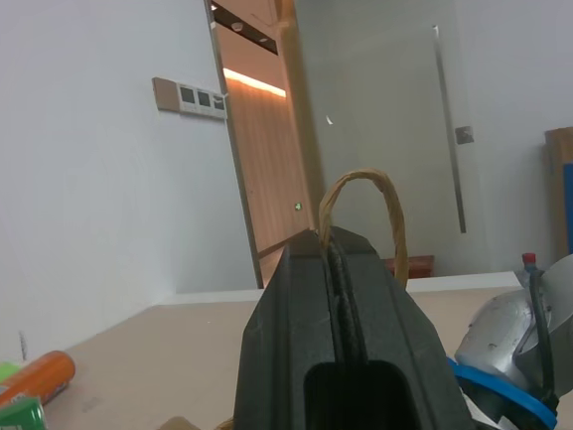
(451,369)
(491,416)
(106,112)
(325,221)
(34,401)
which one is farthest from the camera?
(106,112)

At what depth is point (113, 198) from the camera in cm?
85.4

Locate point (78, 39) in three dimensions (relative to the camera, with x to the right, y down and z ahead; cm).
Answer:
(-44.6, -37.8, 84.0)

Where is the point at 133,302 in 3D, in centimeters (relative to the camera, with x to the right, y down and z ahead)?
(-33.8, 19.4, 85.9)

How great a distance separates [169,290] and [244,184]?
49.6cm

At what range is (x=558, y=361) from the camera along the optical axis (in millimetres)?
230

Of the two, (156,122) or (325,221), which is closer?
(325,221)

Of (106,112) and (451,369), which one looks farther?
(106,112)

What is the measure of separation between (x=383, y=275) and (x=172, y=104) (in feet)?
3.52

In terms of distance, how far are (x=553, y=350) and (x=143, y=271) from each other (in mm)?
822

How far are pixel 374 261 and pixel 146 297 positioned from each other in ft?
2.96

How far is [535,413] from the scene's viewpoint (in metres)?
0.21

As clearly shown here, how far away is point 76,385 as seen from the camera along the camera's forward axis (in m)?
0.55

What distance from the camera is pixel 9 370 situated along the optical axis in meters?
0.53

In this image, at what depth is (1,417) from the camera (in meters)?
0.39

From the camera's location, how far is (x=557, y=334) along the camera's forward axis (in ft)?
0.75

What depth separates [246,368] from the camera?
0.201 ft

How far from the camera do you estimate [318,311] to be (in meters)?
0.06

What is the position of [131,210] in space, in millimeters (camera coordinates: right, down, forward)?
(-352, -11, 887)

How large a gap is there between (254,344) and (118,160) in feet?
2.97

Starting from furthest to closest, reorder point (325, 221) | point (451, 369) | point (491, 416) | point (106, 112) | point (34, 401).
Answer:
point (106, 112)
point (34, 401)
point (491, 416)
point (325, 221)
point (451, 369)

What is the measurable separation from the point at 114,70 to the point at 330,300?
987 millimetres
